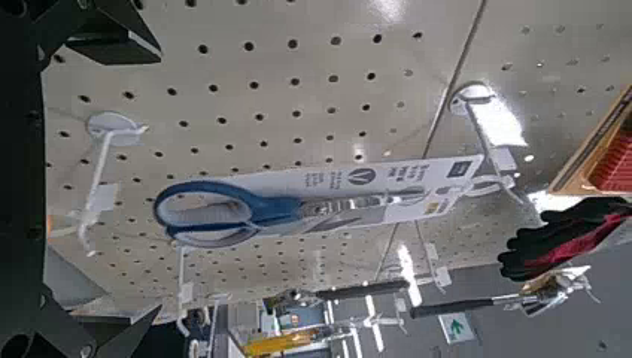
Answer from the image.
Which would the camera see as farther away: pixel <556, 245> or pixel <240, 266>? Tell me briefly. For pixel <556, 245> versus pixel <240, 266>, the deeper object is pixel <240, 266>.
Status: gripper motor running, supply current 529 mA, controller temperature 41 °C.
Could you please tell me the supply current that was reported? The reported supply current is 529 mA.
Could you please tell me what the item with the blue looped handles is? It is a pair of scissors.
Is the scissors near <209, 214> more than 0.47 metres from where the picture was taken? no
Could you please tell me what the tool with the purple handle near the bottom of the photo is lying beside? No purple handle is visible; it's yellow.
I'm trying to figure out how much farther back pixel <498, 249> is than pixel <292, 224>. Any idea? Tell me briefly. Depth-wise, pixel <498, 249> exceeds pixel <292, 224> by 0.34 metres.
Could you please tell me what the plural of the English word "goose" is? The plural of "goose" is "geese".
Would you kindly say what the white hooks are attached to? The white hooks are attached to a light-coloured board full of small holes.
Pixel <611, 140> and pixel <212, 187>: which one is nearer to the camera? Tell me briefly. Of pixel <611, 140> and pixel <212, 187>, the shallower in depth is pixel <212, 187>.
